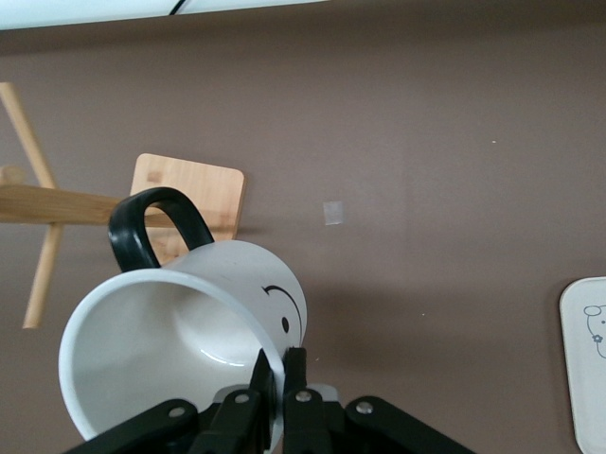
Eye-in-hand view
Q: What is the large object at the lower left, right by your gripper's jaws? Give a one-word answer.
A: Mug
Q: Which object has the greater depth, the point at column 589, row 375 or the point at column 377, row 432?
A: the point at column 589, row 375
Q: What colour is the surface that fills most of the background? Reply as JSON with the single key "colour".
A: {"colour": "brown"}
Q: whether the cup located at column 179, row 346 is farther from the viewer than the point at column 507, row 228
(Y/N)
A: N
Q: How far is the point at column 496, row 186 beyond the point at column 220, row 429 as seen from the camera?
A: 35 cm
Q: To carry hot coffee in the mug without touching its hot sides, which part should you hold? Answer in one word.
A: Handle
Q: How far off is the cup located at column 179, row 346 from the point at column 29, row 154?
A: 20 cm
